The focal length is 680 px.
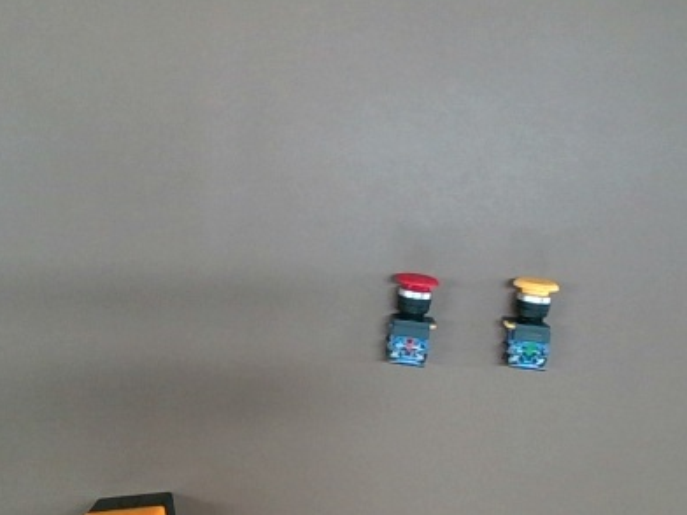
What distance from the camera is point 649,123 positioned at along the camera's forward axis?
0.595 m

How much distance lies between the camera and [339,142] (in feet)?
1.956

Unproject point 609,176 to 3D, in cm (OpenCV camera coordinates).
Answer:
(23.5, -7.2, 59.8)

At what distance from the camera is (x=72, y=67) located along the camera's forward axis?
0.591m

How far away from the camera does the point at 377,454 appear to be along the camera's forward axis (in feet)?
2.022

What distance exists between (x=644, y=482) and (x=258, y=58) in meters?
0.522

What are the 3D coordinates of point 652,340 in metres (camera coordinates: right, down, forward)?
(0.283, 0.076, 0.609)

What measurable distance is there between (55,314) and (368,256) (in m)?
0.284

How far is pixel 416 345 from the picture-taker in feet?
1.906

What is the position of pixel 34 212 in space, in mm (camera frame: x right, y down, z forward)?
(-271, -39, 600)

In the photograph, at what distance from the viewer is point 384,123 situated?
595 millimetres

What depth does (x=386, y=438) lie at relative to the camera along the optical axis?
0.615 meters

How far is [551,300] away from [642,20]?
254 mm

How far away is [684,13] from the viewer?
1.929 ft

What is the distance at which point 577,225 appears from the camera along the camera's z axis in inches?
23.68

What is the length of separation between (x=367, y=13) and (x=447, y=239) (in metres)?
0.205

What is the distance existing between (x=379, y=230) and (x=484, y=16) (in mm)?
203

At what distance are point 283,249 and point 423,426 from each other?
206 millimetres
